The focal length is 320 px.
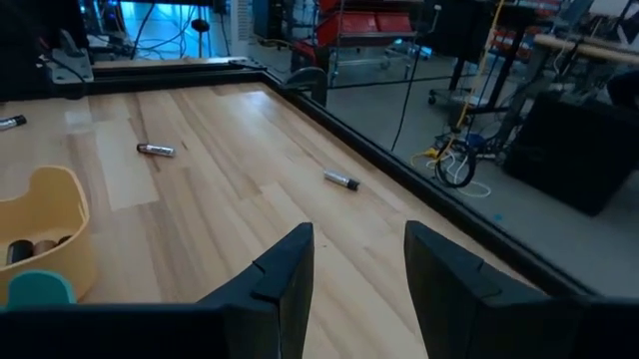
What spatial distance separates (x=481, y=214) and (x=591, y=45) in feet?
7.365

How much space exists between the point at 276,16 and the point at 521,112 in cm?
283.0

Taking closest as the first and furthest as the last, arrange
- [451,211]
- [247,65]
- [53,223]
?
[53,223] → [451,211] → [247,65]

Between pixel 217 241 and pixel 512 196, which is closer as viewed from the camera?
pixel 217 241

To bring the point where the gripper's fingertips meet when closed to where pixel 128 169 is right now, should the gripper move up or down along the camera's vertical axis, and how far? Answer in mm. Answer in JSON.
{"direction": "up", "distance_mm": 32}

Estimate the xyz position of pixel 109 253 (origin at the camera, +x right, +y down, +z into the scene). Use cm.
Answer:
(-16.9, 5.8, 25.8)

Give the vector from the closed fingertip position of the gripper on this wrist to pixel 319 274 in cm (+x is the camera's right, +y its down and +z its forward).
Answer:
(-1.3, 5.8, 15.8)

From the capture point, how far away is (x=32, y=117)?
421 mm

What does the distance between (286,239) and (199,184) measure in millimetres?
280

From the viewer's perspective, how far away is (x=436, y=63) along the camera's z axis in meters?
3.848

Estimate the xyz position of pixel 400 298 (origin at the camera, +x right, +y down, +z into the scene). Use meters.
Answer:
(0.062, 0.093, 0.257)

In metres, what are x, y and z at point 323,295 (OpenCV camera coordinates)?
(0.001, 0.088, 0.251)

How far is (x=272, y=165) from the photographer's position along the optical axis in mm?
396

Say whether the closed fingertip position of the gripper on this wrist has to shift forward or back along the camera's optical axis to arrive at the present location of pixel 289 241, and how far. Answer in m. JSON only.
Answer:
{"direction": "back", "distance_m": 0.018}

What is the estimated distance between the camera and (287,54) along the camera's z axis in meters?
3.677

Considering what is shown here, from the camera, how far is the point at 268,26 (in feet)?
12.320

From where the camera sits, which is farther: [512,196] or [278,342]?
[512,196]

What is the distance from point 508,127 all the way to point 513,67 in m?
0.837

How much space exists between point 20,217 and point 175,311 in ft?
0.969

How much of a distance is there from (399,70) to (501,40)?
1099 mm

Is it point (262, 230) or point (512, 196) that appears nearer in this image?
point (262, 230)

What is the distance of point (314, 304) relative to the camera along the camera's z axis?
0.243m

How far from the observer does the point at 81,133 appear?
40.3 centimetres

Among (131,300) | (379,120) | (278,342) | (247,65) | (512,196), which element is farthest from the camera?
(379,120)

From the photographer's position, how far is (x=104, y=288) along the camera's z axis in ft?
0.760

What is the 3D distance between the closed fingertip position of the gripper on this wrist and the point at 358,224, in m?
0.219

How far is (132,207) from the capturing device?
0.304 meters
